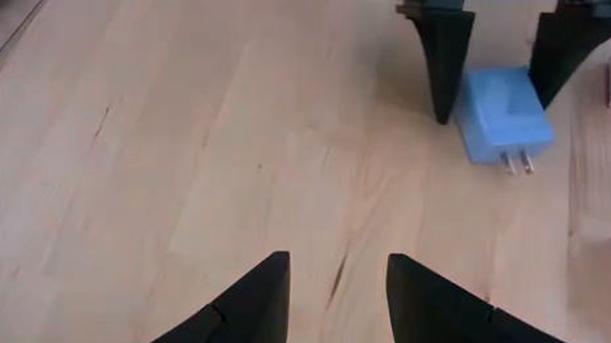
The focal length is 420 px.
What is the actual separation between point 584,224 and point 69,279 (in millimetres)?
312

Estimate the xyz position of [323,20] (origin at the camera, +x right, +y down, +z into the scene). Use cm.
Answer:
(1.2, -11.0, 31.4)

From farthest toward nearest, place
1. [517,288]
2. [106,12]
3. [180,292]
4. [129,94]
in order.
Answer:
[106,12] → [129,94] → [517,288] → [180,292]

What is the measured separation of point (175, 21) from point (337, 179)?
0.159 metres

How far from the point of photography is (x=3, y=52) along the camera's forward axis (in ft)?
0.896

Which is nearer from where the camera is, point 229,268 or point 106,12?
point 229,268

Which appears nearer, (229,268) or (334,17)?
(229,268)

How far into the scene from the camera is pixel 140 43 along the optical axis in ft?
0.945

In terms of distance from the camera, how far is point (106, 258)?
9.00 inches

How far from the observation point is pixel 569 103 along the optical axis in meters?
0.310

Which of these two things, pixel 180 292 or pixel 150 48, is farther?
pixel 150 48

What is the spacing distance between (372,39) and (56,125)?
219 mm

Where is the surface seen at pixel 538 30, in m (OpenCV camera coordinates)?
(0.154, -0.093, 0.287)

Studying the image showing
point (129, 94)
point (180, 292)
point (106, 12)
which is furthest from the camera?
point (106, 12)

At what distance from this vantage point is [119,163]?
0.827 ft

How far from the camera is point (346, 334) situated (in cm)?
22.7

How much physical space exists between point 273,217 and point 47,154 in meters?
0.140

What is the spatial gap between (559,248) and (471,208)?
0.195 ft

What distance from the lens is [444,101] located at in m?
0.270

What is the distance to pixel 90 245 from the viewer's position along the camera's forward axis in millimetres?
230

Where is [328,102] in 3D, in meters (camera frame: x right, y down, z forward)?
(0.015, -0.046, 0.286)

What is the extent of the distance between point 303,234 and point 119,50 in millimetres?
174

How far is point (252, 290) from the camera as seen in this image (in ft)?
0.261
